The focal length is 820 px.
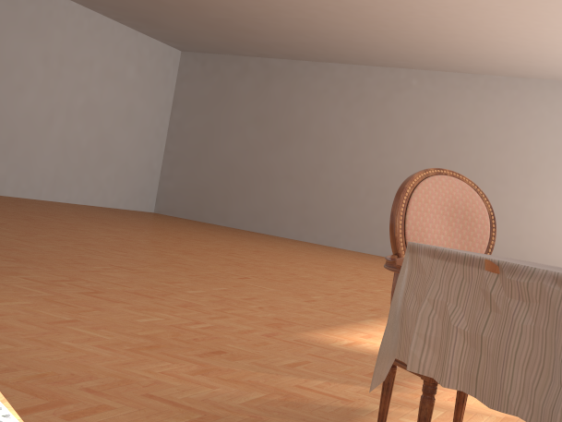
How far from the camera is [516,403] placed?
1.69m

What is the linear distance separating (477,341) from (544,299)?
0.22 meters

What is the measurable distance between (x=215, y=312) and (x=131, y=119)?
45.8ft

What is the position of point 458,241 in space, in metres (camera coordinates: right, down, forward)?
(0.59, 0.10, 2.78)

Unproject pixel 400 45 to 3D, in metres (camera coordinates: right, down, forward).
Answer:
(2.20, -3.07, 15.38)

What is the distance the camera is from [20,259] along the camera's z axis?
19.2ft

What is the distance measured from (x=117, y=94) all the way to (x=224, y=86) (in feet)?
9.02

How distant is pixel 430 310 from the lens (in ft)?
6.61

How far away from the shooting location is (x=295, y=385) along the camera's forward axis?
337cm

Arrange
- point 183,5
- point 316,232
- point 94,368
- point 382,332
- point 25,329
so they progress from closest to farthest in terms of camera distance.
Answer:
point 94,368 → point 25,329 → point 382,332 → point 183,5 → point 316,232

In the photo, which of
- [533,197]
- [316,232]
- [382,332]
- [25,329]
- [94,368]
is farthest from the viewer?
[316,232]

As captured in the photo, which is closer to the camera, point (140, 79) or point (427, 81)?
point (427, 81)

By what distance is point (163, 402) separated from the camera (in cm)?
272

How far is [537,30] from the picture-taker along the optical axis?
12.8 metres

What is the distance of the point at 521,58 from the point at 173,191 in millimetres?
8653

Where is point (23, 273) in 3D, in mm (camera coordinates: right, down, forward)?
(-1653, 404, 5156)

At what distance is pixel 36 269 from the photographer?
5492 mm

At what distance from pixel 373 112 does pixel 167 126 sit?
5.15 meters

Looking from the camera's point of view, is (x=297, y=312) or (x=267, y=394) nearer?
(x=267, y=394)

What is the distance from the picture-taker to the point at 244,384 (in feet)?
10.5

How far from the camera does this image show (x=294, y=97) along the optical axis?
729 inches

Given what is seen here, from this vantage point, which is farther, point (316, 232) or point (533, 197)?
point (316, 232)

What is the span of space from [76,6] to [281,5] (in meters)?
4.79
